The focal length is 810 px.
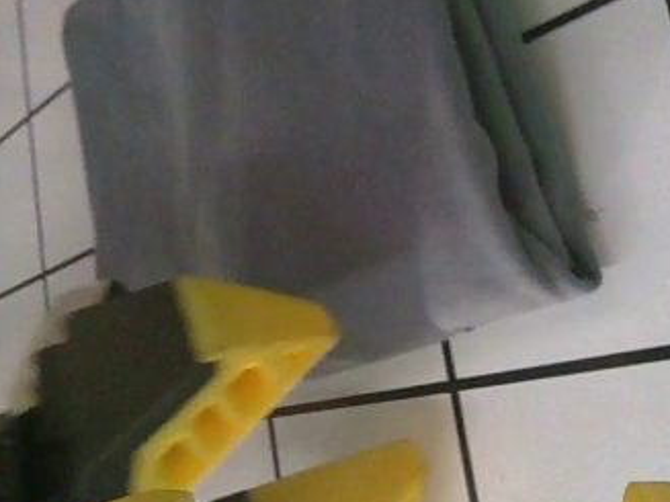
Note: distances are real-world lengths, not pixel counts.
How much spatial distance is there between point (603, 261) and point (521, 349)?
0.039 meters

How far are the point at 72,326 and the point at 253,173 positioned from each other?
0.319 feet

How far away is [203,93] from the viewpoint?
1.038 feet

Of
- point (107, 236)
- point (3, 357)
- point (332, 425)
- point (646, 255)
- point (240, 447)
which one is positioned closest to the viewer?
point (646, 255)

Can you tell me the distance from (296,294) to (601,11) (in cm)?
13.1

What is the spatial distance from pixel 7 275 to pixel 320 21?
1.169 ft

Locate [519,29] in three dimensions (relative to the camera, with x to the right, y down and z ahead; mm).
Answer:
(56, -67, 241)

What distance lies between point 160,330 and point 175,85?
6.73 inches

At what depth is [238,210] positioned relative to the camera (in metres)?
0.298

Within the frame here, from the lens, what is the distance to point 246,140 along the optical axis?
0.293m

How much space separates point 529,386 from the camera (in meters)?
0.242

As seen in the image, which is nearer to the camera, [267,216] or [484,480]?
[484,480]

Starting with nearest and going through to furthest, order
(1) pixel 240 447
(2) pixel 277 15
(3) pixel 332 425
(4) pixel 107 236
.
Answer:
(2) pixel 277 15, (3) pixel 332 425, (1) pixel 240 447, (4) pixel 107 236

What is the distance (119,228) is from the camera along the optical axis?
0.380 metres

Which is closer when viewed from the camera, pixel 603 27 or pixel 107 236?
pixel 603 27

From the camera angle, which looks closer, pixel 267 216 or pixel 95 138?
pixel 267 216

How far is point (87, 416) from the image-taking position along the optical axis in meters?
0.187

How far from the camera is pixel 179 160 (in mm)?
343

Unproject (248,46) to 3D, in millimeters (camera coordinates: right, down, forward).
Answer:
(-30, -73, 290)

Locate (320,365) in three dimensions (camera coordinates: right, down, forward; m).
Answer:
(-0.005, 0.041, 0.293)

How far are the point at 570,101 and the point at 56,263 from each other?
0.344 m

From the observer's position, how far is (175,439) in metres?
0.185

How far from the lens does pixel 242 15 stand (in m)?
0.292
